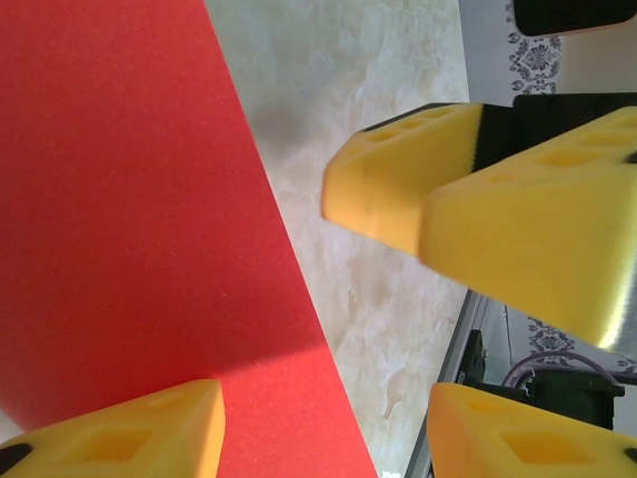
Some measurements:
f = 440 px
estimated depth of the spot at pixel <485, 140>: 13 centimetres
foreground pick, the spot at pixel <465, 8> vs the spot at pixel <79, 182>: the spot at pixel <79, 182>
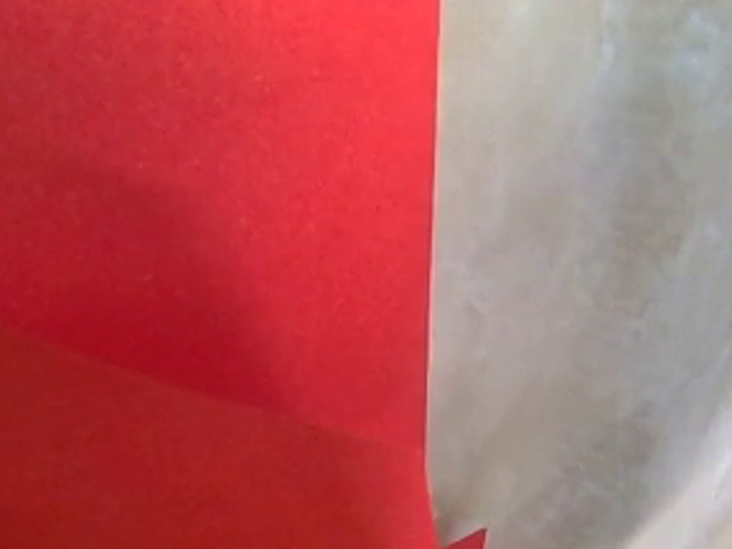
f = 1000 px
estimated depth of the spot at pixel <138, 245>: 8 centimetres
foreground pick, the spot at pixel <583, 95> vs the spot at pixel <47, 62>: the spot at pixel <47, 62>
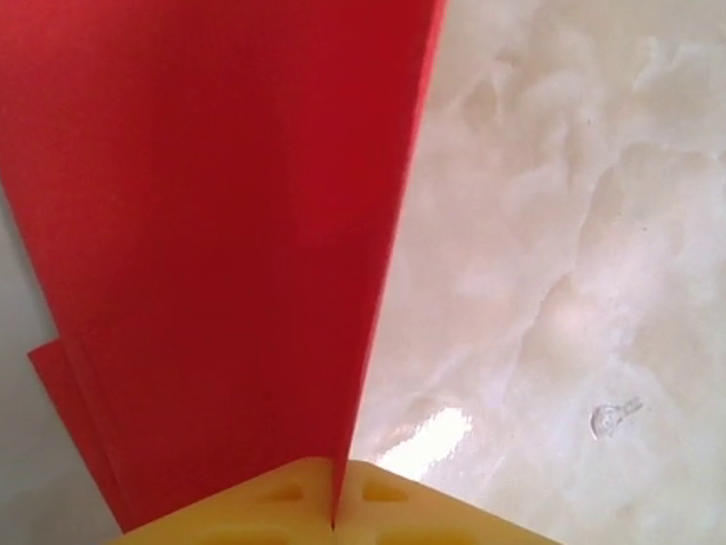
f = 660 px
estimated depth of the spot at pixel <107, 69>: 9 centimetres
foreground pick, the spot at pixel <603, 119> vs the spot at pixel <360, 59>: the spot at pixel <360, 59>
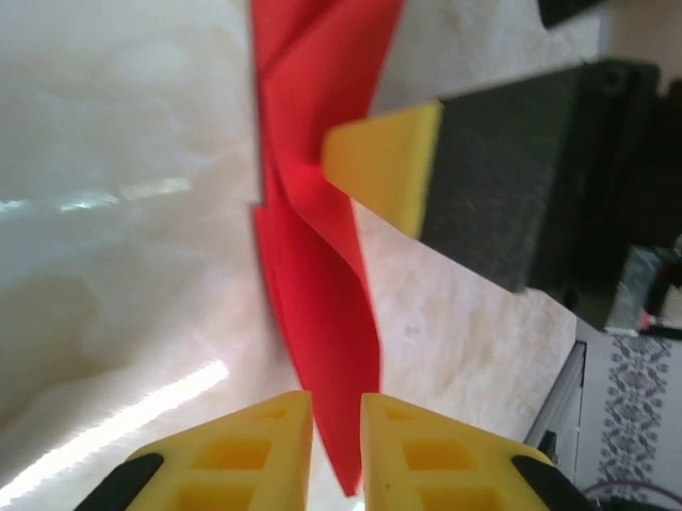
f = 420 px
estimated depth of the spot at pixel <562, 417>: 57 centimetres
foreground pick, the spot at pixel <88, 283> vs the spot at pixel <166, 454>: the spot at pixel <166, 454>
